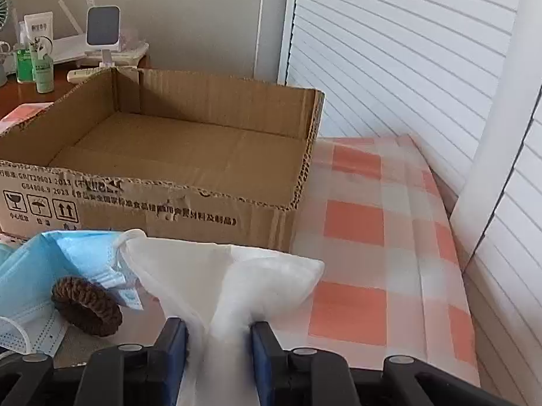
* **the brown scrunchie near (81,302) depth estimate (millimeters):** 252
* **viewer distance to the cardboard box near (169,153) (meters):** 0.449
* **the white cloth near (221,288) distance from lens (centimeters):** 15.2
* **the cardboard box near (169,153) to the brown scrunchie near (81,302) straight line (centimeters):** 23.3
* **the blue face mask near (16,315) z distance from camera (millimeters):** 240
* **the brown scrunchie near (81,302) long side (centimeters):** 4.9
